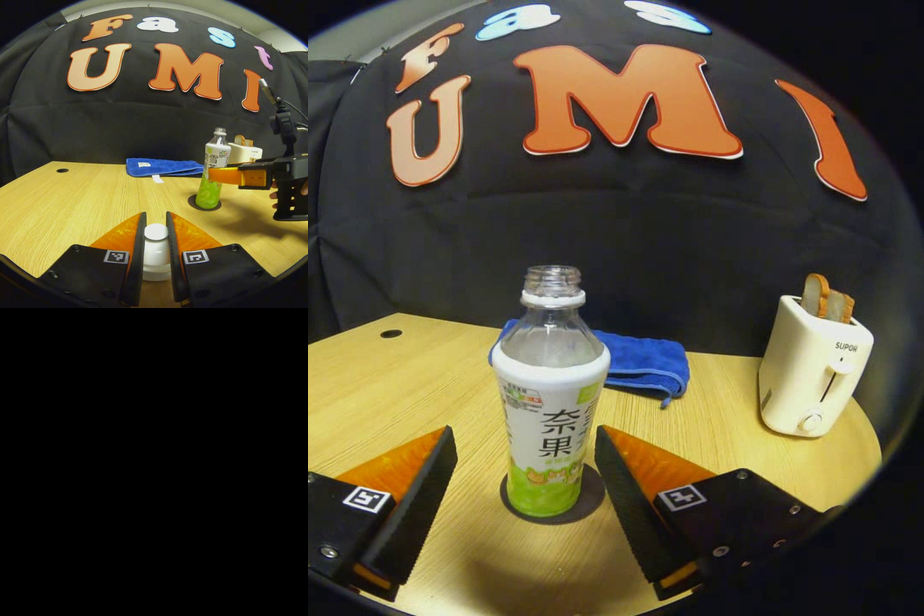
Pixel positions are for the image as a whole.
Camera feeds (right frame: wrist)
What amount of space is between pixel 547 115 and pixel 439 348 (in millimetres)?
490

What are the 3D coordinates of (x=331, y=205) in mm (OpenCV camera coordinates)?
(-707, -342, 386)

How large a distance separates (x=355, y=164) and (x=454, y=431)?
0.726 metres

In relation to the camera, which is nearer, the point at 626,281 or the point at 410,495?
the point at 410,495

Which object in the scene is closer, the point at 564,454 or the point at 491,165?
the point at 564,454

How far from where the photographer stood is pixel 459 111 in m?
0.337

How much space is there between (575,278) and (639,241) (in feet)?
1.003

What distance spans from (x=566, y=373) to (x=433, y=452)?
0.076 m

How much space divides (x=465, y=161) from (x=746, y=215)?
18.89 inches

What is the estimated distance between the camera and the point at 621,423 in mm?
284

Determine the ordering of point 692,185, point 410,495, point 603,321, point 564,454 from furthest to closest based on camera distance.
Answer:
point 603,321 > point 692,185 > point 564,454 > point 410,495

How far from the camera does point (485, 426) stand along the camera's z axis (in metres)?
0.244

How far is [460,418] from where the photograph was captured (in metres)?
0.248

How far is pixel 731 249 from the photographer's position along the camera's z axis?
377 millimetres

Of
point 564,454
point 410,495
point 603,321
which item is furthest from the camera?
point 603,321

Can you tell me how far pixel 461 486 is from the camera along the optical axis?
15.8 centimetres

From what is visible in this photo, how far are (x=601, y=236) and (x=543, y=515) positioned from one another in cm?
39.6

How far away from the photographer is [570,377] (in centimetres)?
10.3

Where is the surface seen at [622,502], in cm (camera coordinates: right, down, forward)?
(1.2, 9.3, 9.3)

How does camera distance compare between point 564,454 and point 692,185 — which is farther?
point 692,185

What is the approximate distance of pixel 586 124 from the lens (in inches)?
13.09

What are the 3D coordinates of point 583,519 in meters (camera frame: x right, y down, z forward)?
(-0.005, 0.182, 0.153)

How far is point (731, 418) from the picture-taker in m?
0.302
